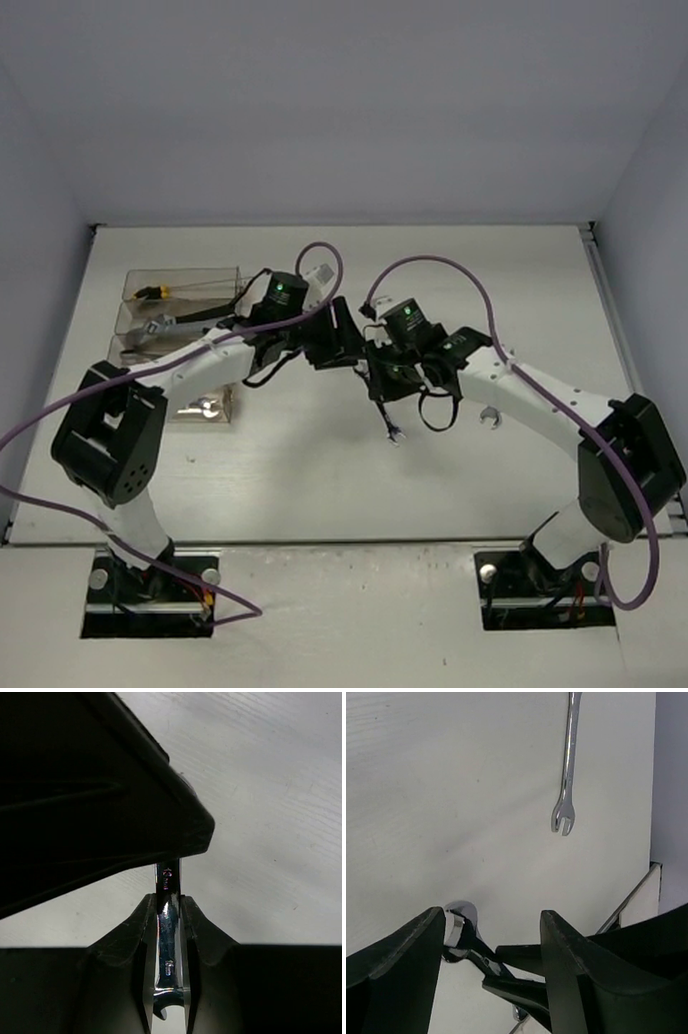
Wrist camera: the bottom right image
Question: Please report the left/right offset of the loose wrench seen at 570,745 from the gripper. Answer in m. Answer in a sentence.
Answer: The left-right offset of the loose wrench seen at 570,745 with respect to the end effector is 0.072 metres right.

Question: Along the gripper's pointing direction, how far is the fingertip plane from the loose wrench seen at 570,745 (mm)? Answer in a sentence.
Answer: The loose wrench seen at 570,745 lies ahead of the gripper tips, along the gripper axis, by 257 millimetres.

